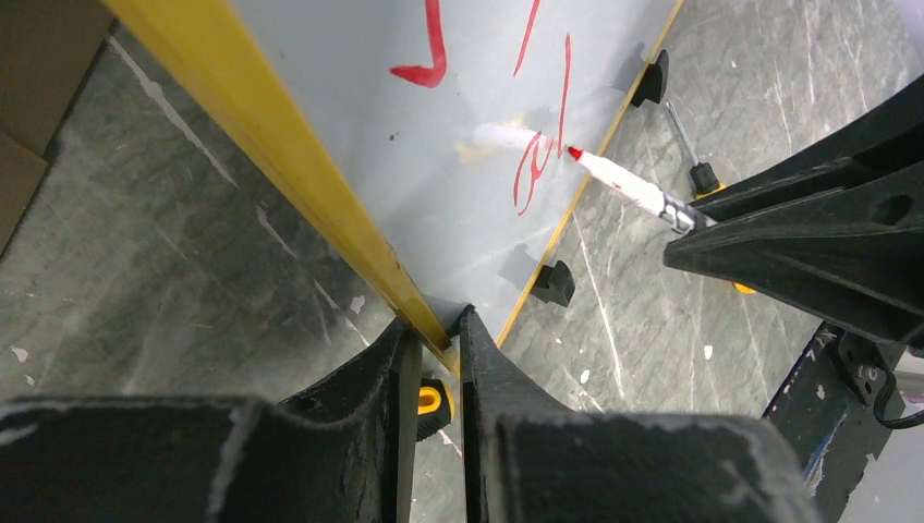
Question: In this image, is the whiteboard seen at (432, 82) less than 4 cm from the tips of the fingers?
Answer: No.

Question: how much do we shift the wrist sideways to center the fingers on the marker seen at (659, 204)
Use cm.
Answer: Right: 7.9 cm.

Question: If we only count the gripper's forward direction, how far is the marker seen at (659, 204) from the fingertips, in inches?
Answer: Approximately 1.8 in.

